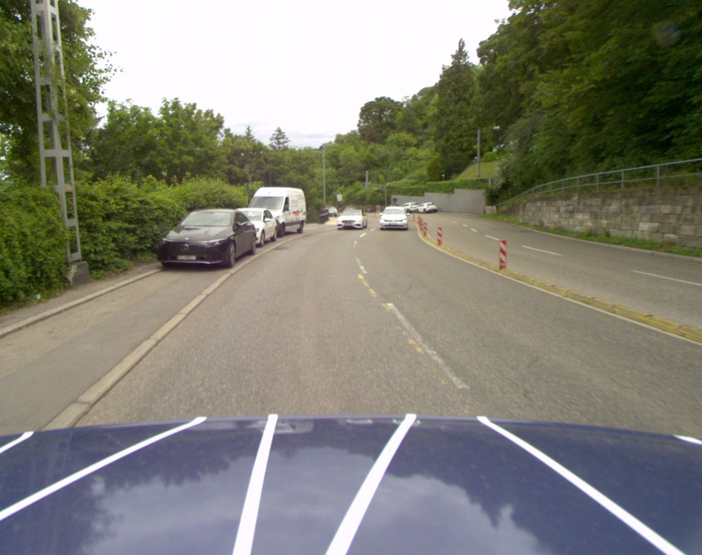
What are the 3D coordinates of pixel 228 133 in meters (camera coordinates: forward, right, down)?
(47.42, -15.58, -17.96)

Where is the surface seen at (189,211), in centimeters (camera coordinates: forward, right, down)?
(1327, -566, -223)

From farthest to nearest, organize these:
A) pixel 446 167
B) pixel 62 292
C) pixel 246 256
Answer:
pixel 446 167 → pixel 246 256 → pixel 62 292

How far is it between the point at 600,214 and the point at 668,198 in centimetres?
424

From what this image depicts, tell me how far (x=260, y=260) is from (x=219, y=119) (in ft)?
122

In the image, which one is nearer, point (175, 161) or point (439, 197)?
point (175, 161)

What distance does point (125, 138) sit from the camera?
18.9m

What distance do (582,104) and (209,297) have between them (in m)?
18.1

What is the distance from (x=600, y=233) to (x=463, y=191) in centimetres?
3950

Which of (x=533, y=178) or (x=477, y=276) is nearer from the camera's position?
(x=477, y=276)

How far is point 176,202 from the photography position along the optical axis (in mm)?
12225

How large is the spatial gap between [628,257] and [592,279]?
5888 millimetres

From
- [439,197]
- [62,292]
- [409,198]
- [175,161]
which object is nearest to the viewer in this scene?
[62,292]

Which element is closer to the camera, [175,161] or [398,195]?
[175,161]

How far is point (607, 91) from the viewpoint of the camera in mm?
18700

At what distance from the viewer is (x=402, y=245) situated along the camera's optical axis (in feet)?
56.8

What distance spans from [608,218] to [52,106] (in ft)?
64.7

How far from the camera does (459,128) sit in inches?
2908

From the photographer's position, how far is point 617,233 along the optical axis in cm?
1794

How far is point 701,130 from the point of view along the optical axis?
609 inches

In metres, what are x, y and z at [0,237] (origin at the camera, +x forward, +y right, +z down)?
(5.02, -5.05, -0.51)

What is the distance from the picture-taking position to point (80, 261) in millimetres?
7488

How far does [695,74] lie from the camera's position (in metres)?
16.2
